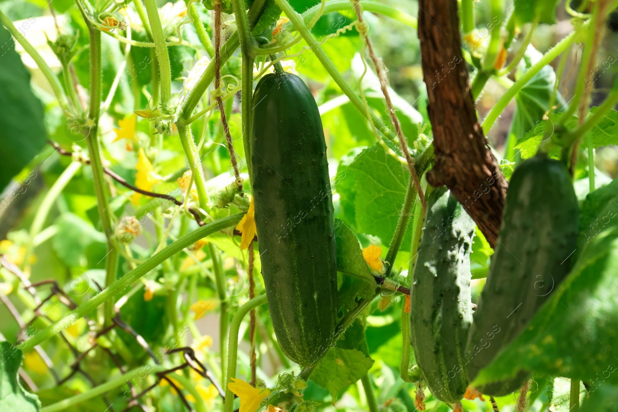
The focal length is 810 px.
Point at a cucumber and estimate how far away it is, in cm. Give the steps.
Location: (294, 216)
Opposite edges: (282, 73), (309, 364)
Span in the image = √((309 − 282)² + (364 − 73)²) = 292 px
Actual span ≈ 13.2 cm
Depth = focal length × actual span ÷ span in the image = 810 × 13.2 ÷ 292 = 36.6 cm
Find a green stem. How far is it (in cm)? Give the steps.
Location: (98, 167)
Opposite edges: (88, 23), (111, 322)
Span in the image = √((111 − 88)² + (322 − 23)²) = 300 px
Actual span ≈ 16.9 cm
Depth = focal length × actual span ÷ span in the image = 810 × 16.9 ÷ 300 = 45.6 cm
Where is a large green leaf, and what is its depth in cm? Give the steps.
Location: (530, 101)
Opposite edges: (510, 159), (541, 54)
Span in the image = √((541 − 510)² + (159 − 54)²) = 109 px
Actual span ≈ 6.4 cm
Depth = focal length × actual span ÷ span in the image = 810 × 6.4 ÷ 109 = 47.6 cm
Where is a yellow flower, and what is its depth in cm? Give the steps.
Location: (144, 175)
Opposite edges: (136, 203), (143, 149)
Span in the image = √((143 − 136)² + (203 − 149)²) = 54 px
Actual span ≈ 3.2 cm
Depth = focal length × actual span ÷ span in the image = 810 × 3.2 ÷ 54 = 48.0 cm
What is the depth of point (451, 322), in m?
0.345
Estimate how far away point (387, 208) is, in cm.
44.3
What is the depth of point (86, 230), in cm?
62.9
